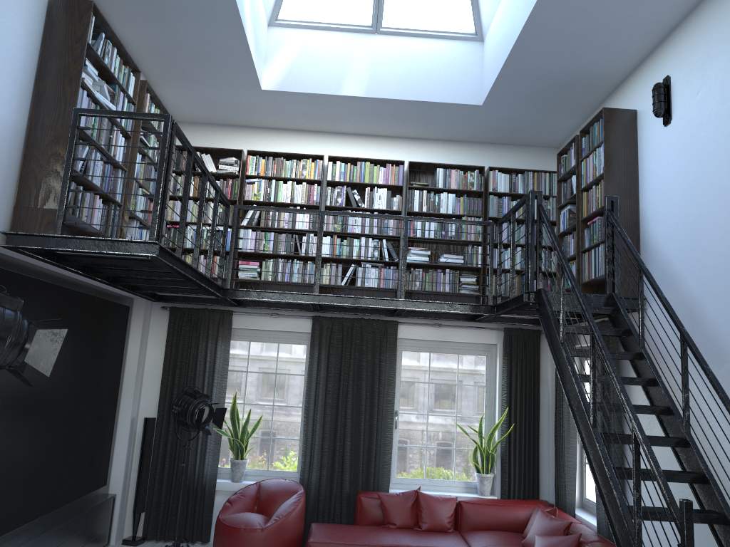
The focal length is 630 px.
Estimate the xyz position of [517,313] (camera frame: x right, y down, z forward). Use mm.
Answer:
(1472, 635, 6109)

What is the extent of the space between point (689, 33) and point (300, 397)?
16.4 feet

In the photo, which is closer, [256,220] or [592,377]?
[592,377]

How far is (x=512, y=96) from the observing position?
20.2 ft

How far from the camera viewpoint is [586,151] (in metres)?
5.80

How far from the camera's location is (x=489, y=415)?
273 inches

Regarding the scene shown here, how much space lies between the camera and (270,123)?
284 inches

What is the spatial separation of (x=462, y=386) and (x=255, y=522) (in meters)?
2.62

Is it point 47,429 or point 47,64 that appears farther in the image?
point 47,429

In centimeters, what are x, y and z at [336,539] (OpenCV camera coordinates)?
(-25, 257, 557)

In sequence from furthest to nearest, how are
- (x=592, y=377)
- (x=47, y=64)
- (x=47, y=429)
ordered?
(x=47, y=429)
(x=47, y=64)
(x=592, y=377)

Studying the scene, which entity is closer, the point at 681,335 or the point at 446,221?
the point at 681,335

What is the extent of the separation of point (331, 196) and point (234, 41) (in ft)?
6.83

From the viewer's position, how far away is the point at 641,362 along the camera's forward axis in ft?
14.5

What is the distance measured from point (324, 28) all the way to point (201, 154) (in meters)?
1.93

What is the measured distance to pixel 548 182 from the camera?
23.2 feet

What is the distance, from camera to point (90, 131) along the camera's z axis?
14.4 feet

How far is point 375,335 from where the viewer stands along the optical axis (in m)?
6.83

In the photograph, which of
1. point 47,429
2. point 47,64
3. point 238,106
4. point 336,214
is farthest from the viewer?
point 238,106

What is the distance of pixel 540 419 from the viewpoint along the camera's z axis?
6831 mm

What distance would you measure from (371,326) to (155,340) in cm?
235

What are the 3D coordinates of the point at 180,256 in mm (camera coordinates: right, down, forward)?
(-1307, 61, 4481)

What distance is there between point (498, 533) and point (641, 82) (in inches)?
168
